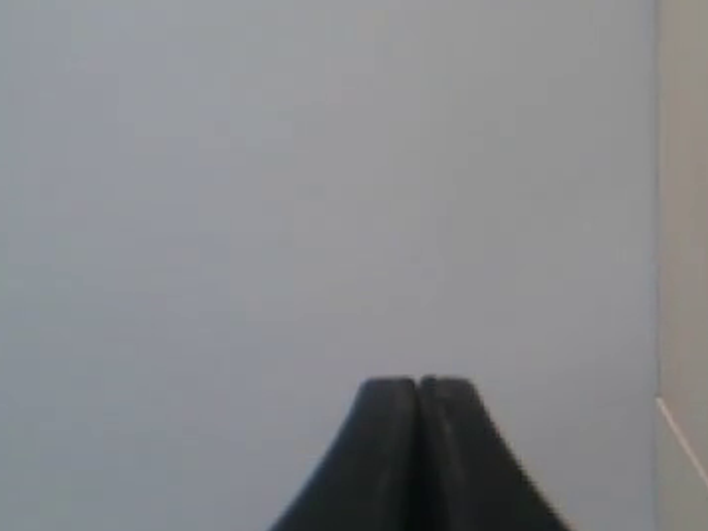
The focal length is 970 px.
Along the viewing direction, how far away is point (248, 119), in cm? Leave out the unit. 63.6
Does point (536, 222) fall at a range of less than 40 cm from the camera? no
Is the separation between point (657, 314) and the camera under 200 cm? yes
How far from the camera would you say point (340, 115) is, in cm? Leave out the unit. 64.1
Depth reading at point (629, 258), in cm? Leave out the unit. 70.3
